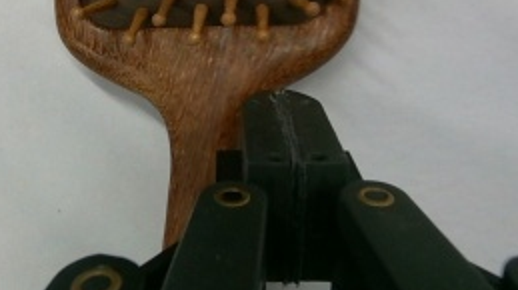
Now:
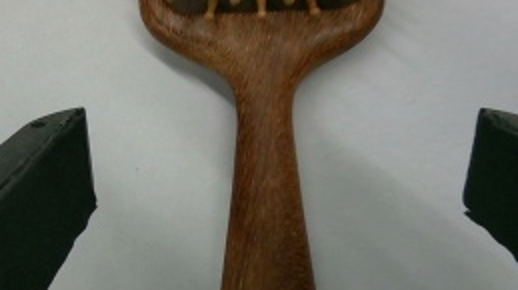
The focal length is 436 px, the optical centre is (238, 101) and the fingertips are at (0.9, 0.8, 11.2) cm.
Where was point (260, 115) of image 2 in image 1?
[196, 159]
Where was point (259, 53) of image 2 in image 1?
[197, 80]
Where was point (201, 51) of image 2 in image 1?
[127, 75]
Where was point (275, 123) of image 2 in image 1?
[214, 169]
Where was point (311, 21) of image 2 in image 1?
[262, 40]
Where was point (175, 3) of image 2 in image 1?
[95, 15]
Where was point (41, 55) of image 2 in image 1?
out of view
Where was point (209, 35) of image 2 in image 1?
[137, 55]
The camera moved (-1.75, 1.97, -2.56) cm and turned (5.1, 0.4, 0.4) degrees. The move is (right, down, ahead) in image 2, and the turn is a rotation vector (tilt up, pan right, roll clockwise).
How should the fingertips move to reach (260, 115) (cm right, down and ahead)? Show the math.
Match in image 1: (196, 159)
Lens distortion: small
Corrected for the turn = (196, 159) rotated by (-5.1, -0.4, -0.4) degrees = (193, 199)
Shift in y = 199 - 115 = 84 px
Pixels from centre = 199 - 101 = 98 px
Depth = (focal length * move down - pixels from centre * move ahead) / shift = (436 * 1.97 - 98 * (-2.56)) / 84 = (858.92 - (-250.88)) / 84 = 1109.8 / 84 = 13.2 cm
Right of the camera = (x - centre x) * depth / focal length = (260 - 238) * 13.2 / 436 = 0.7 cm
Down from the camera = (y - centre y) * depth / focal length = (115 - 101) * 13.2 / 436 = 0.4 cm
Offset = (right, down, depth) - fingertips = (0.7, 0.4, 13.2) - (0.9, 0.8, 11.2) = (-0.2, -0.4, 2.0) cm
Between the fingers? no
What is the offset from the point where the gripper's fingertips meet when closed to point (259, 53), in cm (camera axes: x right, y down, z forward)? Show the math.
Match in image 1: (197, 80)
Lens distortion: small
Corrected for the turn = (197, 80) rotated by (-5.1, -0.4, -0.4) degrees = (194, 119)
Shift in y = 119 - 53 = 66 px
Pixels from centre = 119 - 101 = 18 px
Depth = (focal length * move down - pixels from centre * move ahead) / shift = (436 * 1.97 - 18 * (-2.56)) / 66 = (858.92 - (-46.08)) / 66 = 905 / 66 = 13.7 cm
Right of the camera = (x - centre x) * depth / focal length = (259 - 238) * 13.7 / 436 = 0.7 cm
Down from the camera = (y - centre y) * depth / focal length = (53 - 101) * 13.7 / 436 = -1.5 cm
Offset = (right, down, depth) - fingertips = (0.7, -1.5, 13.7) - (0.9, 0.8, 11.2) = (-0.2, -2.3, 2.5) cm
Between the fingers? no
